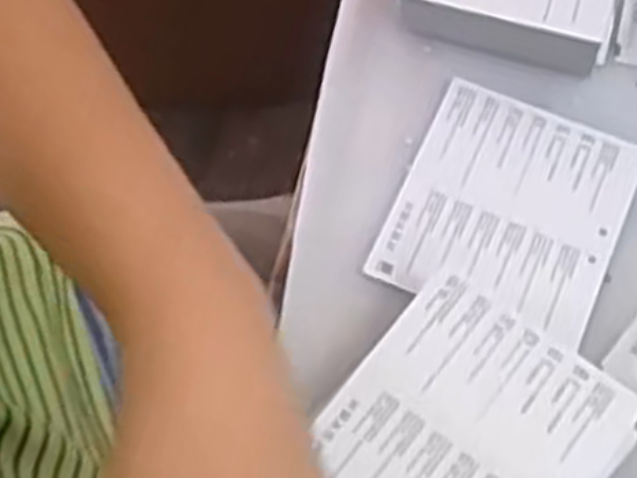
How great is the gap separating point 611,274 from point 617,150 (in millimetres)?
56

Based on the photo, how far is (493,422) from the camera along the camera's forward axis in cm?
39.0

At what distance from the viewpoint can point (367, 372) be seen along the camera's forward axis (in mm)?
398

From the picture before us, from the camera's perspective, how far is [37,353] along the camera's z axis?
0.44 m

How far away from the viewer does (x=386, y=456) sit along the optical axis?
15.18 inches

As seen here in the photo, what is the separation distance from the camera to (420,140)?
46.1 centimetres

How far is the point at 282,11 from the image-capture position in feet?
3.27

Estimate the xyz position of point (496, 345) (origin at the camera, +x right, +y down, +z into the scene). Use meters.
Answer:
(0.065, 0.039, 0.402)

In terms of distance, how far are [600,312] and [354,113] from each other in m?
0.13

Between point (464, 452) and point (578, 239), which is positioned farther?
point (578, 239)

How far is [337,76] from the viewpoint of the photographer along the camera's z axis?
18.96 inches

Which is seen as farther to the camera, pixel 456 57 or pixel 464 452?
pixel 456 57

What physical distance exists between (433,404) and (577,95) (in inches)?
6.35

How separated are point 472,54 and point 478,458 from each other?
0.612 ft

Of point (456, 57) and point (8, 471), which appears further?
point (456, 57)

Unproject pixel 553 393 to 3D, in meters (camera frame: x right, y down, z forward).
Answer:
(0.085, 0.056, 0.394)

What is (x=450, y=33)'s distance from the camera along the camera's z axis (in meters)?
0.48

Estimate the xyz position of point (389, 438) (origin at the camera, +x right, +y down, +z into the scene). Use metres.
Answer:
(0.025, 0.070, 0.389)

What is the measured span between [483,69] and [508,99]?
20 mm

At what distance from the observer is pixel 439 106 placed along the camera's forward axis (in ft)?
1.53

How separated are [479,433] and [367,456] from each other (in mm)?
41
